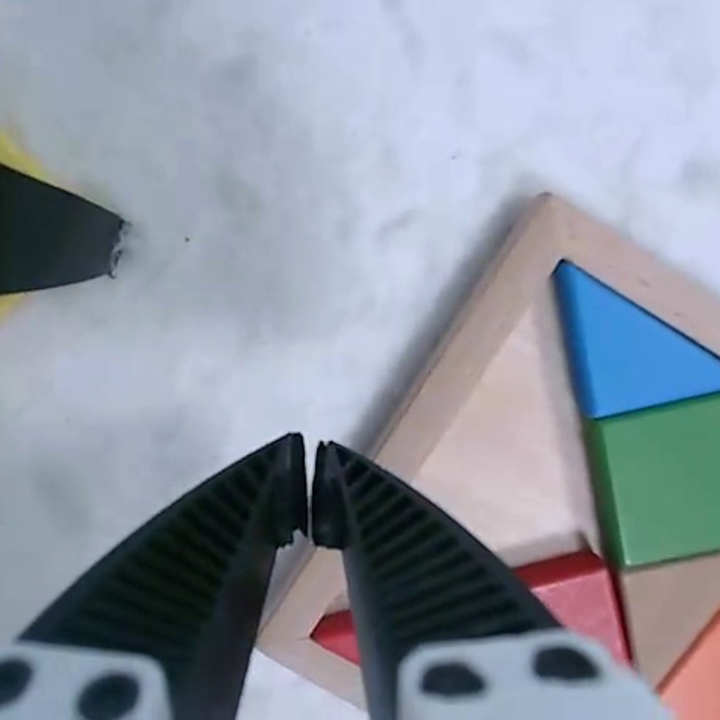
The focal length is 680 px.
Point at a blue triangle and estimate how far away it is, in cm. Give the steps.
Position in the image: (632, 363)
Edges: (593, 418), (656, 318)
Span in the image = √((656 - 593)² + (418 - 318)²) = 118 px
True span ≈ 2.4 cm
Distance = focal length × true span / span in the image = 680 × 2.4 / 118 = 13.8 cm
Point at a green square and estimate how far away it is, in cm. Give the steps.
Position in the image: (682, 476)
Edges: (669, 405), (700, 551)
Span in the image = √((700 - 669)² + (551 - 405)²) = 149 px
True span ≈ 3.4 cm
Distance = focal length × true span / span in the image = 680 × 3.4 / 149 = 15.5 cm
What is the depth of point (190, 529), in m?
0.10
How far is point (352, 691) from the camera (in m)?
0.16
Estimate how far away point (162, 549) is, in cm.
9.6
